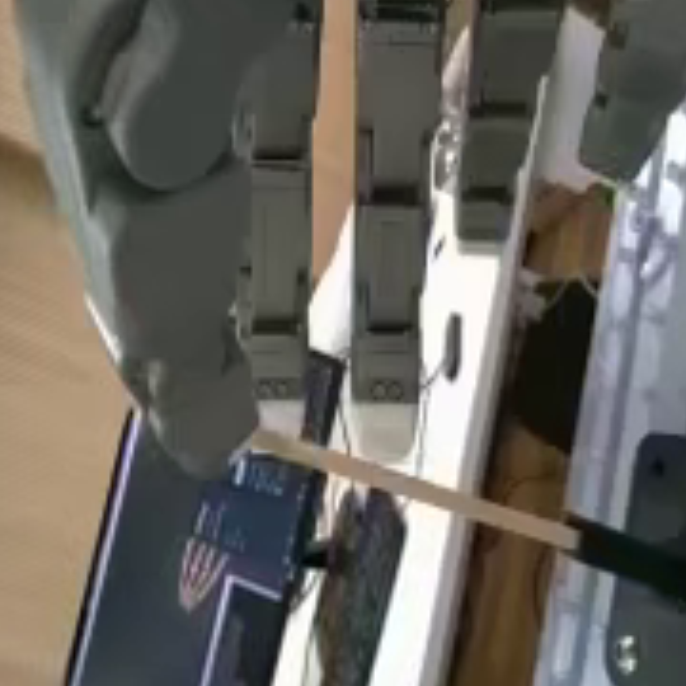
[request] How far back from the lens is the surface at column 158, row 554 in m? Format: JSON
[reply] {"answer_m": 0.86}
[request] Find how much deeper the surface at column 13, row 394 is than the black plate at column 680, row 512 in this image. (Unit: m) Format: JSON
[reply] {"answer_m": 2.24}
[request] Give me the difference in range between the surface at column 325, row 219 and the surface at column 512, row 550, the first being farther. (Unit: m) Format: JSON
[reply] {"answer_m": 0.77}
